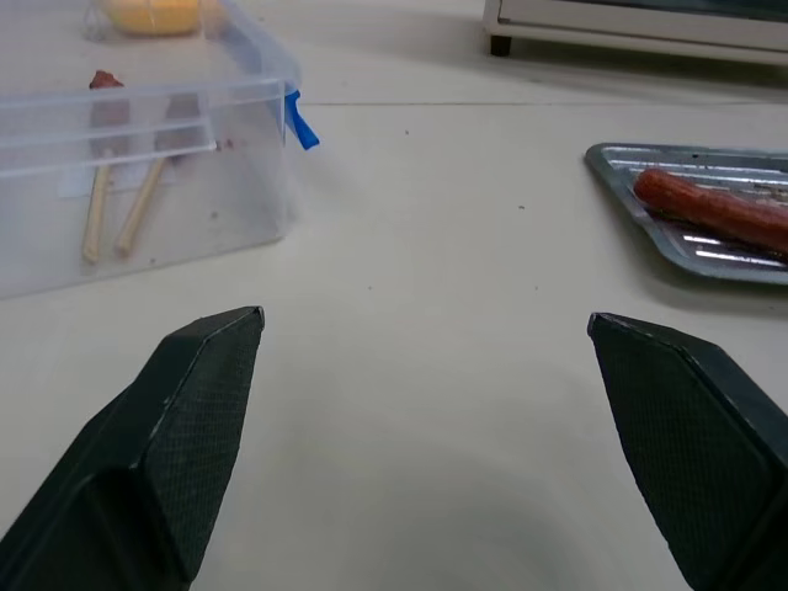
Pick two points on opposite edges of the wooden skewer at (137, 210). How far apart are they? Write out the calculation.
Actual size ≈ 3.9 cm
Opposite edges: (120, 255), (158, 159)
Size in the image = √((158 - 120)² + (255 - 159)²) = 103 px
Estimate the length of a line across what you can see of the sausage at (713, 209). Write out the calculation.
Actual size ≈ 1.5 cm
Opposite edges: (708, 227), (720, 192)
Size in the image = √((720 - 708)² + (227 - 192)²) = 37 px
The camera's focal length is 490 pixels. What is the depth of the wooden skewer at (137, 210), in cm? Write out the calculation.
Distance from the camera = focal length · actual size / size in the image = 490 · 3.9 / 103 = 18.6 cm
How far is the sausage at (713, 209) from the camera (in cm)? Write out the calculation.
Distance from the camera = focal length · actual size / size in the image = 490 · 1.5 / 37 = 19.9 cm
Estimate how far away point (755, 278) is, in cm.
17.9
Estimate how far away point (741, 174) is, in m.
0.254
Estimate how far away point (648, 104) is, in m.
0.345
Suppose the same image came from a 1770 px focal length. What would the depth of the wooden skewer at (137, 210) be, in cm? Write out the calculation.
Distance from the camera = focal length · actual size / size in the image = 1770 · 3.9 / 103 = 67.0 cm
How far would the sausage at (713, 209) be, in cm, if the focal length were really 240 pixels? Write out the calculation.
Distance from the camera = focal length · actual size / size in the image = 240 · 1.5 / 37 = 9.7 cm
